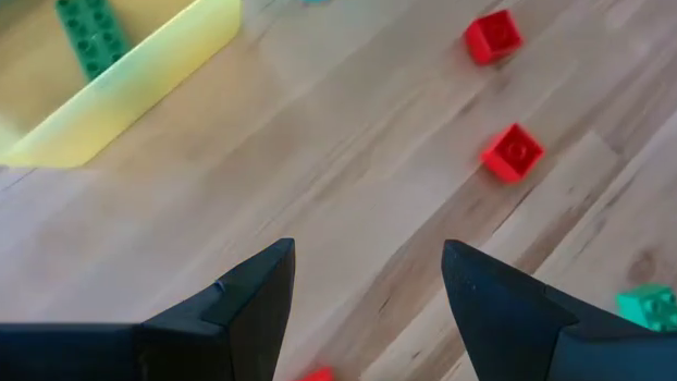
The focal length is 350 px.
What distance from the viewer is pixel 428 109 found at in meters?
0.279

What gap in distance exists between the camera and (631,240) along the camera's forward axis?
28.3 cm

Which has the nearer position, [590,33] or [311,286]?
[311,286]

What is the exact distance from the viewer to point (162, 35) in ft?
0.648

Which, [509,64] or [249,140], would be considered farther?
[509,64]

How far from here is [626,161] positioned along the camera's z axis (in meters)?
0.294

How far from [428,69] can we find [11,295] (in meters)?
0.331

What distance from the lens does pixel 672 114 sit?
30.8 centimetres

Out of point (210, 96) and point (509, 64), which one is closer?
point (210, 96)

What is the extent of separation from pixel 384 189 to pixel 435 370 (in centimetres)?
13.5

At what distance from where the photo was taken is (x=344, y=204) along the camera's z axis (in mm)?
259

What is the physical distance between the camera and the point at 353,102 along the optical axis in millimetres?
272

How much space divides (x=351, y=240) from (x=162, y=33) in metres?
0.173

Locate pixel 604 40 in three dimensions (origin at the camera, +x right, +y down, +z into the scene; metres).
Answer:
(0.238, -0.134, 0.311)

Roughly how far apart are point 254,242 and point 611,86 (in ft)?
1.080

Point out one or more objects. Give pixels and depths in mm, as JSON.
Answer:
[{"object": "green block", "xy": [90, 36], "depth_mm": 236}]

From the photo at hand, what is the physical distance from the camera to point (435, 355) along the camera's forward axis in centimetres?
25.0

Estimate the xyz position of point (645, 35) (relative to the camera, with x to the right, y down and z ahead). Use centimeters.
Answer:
(28.1, -14.2, 31.8)
